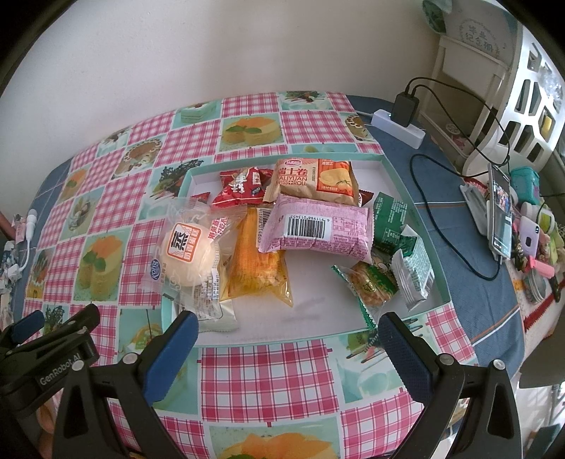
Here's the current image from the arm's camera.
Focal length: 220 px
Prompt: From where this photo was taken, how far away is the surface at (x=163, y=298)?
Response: approx. 19 centimeters

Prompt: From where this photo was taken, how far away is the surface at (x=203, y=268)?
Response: approx. 17 centimeters

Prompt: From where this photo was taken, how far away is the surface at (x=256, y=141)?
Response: approx. 34 centimeters

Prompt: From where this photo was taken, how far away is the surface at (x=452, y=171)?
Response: approx. 32 centimeters

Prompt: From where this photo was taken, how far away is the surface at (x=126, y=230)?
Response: approx. 26 centimeters

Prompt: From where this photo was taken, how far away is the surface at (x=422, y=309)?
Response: approx. 20 centimeters

